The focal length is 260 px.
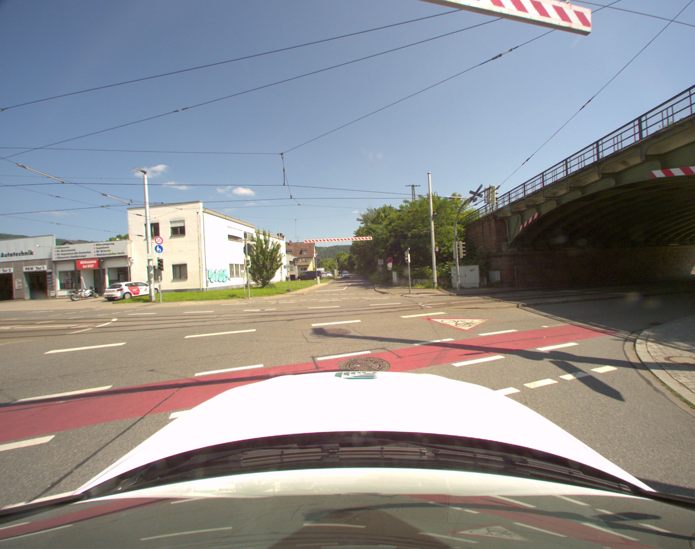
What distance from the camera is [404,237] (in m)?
27.6

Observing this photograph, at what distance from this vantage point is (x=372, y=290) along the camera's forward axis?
75.6 ft

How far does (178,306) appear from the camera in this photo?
16726 mm

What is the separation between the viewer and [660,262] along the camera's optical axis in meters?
23.9

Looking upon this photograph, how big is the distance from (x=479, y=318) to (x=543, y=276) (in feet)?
55.3

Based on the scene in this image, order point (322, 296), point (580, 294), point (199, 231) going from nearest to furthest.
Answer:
1. point (580, 294)
2. point (322, 296)
3. point (199, 231)

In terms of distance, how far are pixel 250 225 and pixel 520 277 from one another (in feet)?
101

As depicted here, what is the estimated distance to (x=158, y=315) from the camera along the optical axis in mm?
11399

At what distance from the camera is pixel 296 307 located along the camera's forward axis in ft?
40.8

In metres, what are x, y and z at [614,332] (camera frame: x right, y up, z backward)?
(6.02, -1.35, -5.96)

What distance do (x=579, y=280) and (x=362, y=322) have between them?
2286 centimetres

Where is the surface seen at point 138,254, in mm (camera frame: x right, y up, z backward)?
(-21480, 1842, -26131)

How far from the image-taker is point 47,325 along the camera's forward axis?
10418 mm

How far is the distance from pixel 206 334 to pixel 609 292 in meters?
16.9

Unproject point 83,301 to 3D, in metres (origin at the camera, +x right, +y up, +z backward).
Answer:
(-23.89, -2.48, -23.10)

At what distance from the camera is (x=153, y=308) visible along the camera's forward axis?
15921mm

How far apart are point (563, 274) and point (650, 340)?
19.4 metres

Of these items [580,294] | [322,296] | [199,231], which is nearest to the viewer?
[580,294]

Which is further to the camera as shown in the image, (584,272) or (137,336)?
(584,272)

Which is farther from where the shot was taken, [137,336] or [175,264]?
[175,264]

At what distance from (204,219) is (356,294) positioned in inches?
692

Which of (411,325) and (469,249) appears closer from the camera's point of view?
(411,325)

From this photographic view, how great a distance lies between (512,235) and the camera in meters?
19.7
